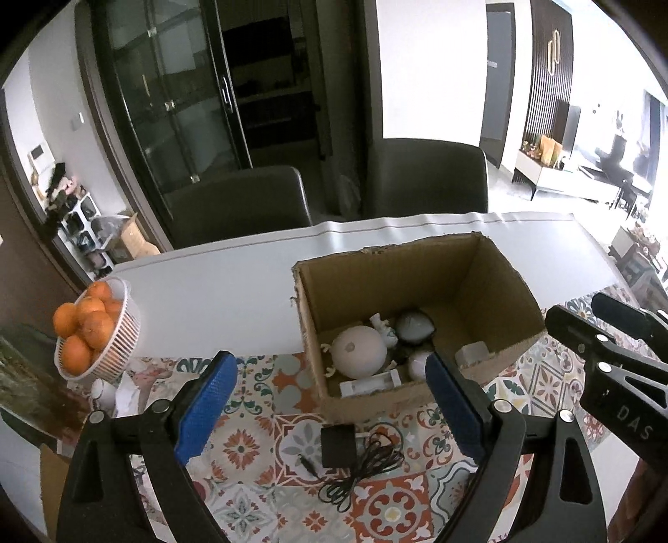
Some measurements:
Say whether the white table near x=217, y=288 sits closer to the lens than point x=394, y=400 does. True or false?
false
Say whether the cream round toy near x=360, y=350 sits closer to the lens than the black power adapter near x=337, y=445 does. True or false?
false
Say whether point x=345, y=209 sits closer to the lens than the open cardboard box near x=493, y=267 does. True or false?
false
